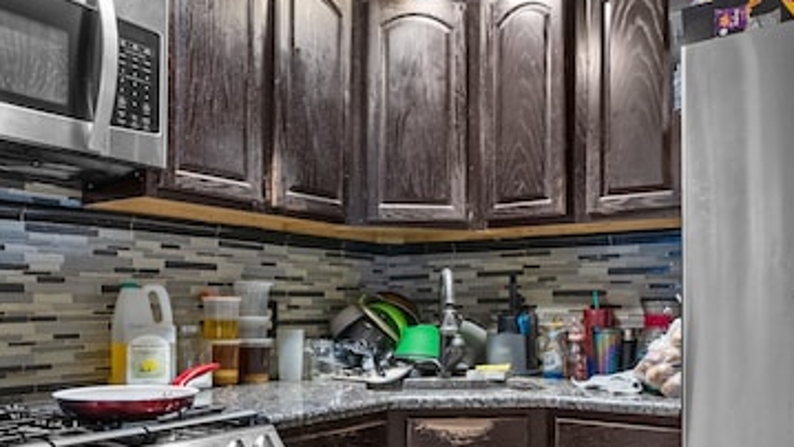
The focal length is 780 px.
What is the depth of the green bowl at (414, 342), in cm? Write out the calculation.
Endpoints: (394, 352), (441, 352)
Physical size ≈ 15.0 cm
Apparent size = 441 - 394 = 47 px
Distance = focal length · physical size / apparent size = 780 · 15.0 / 47 = 248.9 cm
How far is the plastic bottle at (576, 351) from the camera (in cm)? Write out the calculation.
Endpoints: (576, 321), (579, 381)
Physical size ≈ 18.9 cm
Apparent size = √((579 - 576)² + (381 - 321)²) = 60 px
Distance = focal length · physical size / apparent size = 780 · 18.9 / 60 = 245.7 cm
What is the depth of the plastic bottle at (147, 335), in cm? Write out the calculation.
Endpoints: (151, 284), (150, 386)
Physical size ≈ 25.4 cm
Apparent size = √((151 - 150)² + (386 - 284)²) = 102 px
Distance = focal length · physical size / apparent size = 780 · 25.4 / 102 = 194.2 cm
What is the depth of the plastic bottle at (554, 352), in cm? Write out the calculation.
Endpoints: (553, 327), (553, 378)
Physical size ≈ 16.4 cm
Apparent size = 378 - 327 = 51 px
Distance = focal length · physical size / apparent size = 780 · 16.4 / 51 = 250.8 cm
